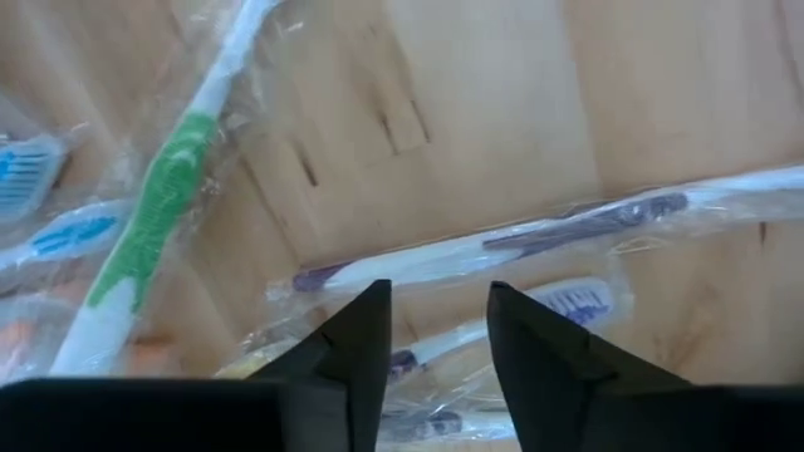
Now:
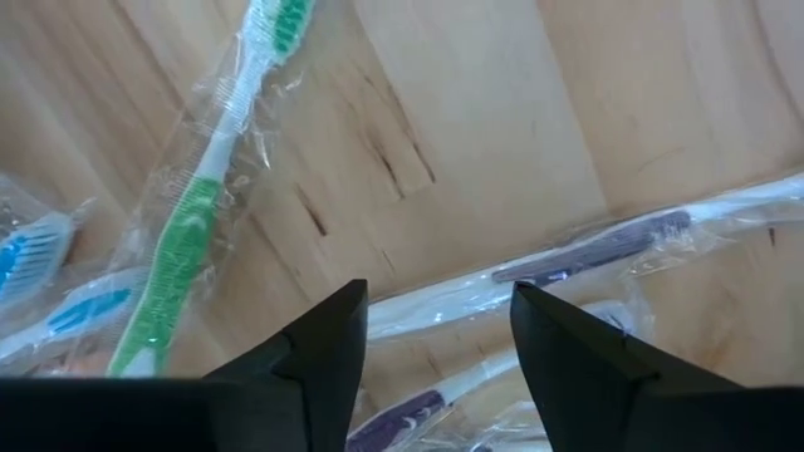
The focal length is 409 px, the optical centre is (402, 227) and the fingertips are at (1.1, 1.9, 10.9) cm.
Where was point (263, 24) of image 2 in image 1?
out of view
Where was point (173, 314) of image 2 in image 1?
[157, 247]
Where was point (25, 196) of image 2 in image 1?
[16, 113]
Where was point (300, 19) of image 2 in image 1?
out of view
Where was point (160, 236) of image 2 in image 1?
[148, 167]
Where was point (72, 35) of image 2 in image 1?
out of view
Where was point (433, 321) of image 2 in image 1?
[415, 283]
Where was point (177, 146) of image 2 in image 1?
[172, 77]
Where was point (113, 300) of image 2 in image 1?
[98, 227]
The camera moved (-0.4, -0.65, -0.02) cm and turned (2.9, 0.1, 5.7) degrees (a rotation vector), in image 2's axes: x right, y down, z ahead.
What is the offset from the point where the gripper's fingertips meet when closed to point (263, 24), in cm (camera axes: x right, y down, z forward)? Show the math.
In image 1: out of view, so can't triangulate
Depth by eye ≈ 9.8 cm
Right of the camera = (x - centre x) · depth / focal length = (263 - 402) · 9.8 / 409 = -3.3 cm
Down from the camera = (y - centre y) · depth / focal length = (24 - 227) · 9.8 / 409 = -4.9 cm
Offset = (right, down, depth) - fingertips = (-3.3, -4.9, 9.8) - (1.1, 1.9, 10.9) = (-4.4, -6.8, -1.1) cm
Would the fingertips close on that exact spot? no
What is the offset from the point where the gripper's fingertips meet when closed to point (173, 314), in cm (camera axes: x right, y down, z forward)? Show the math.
In image 1: (157, 247)
Lens distortion: small
With the camera's turn undone = (157, 247) rotated by (-2.9, -0.1, -5.7) degrees = (159, 292)
Shift in y = 292 - 314 = -22 px
Pixels from centre = 292 - 227 = 65 px
Depth = (focal length · move down - pixels from centre · move ahead) / shift = (409 · (-0.65) - 65 · (-0.02)) / (-22) = (-265.85 - (-1.3)) / (-22) = -264.55 / (-22) = 12.0 cm
Right of the camera = (x - centre x) · depth / focal length = (173 - 402) · 12.0 / 409 = -6.7 cm
Down from the camera = (y - centre y) · depth / focal length = (314 - 227) · 12.0 / 409 = 2.6 cm
Offset = (right, down, depth) - fingertips = (-6.7, 2.6, 12.0) - (1.1, 1.9, 10.9) = (-7.8, 0.7, 1.1) cm
Would the fingertips close on that exact spot? no
